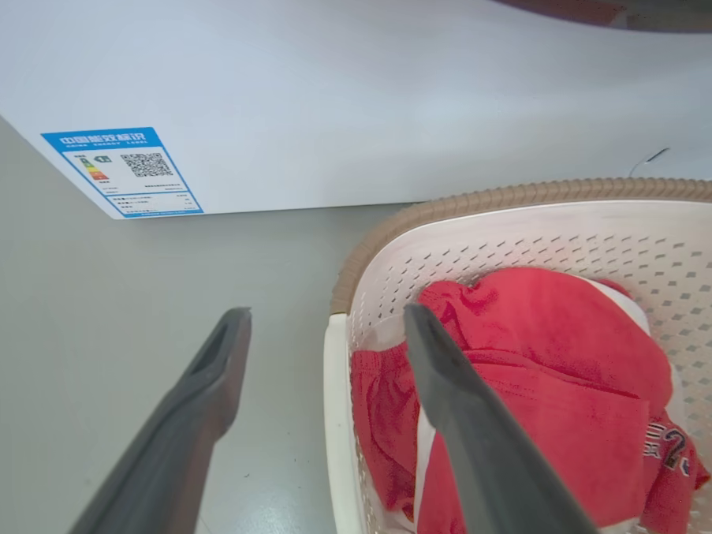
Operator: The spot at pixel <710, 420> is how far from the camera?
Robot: Around 12.1 inches.
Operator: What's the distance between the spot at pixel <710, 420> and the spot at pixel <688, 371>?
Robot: Around 1.6 inches.
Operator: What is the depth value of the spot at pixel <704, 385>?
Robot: Around 12.4 inches.
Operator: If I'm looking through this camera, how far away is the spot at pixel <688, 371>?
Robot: Around 12.8 inches.
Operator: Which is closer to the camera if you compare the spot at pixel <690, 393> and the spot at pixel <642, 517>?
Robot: The spot at pixel <642, 517>.
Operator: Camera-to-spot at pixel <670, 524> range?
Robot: Around 10.5 inches.
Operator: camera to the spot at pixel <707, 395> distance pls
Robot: Around 12.2 inches.
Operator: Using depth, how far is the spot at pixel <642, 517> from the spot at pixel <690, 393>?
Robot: Around 4.6 inches.
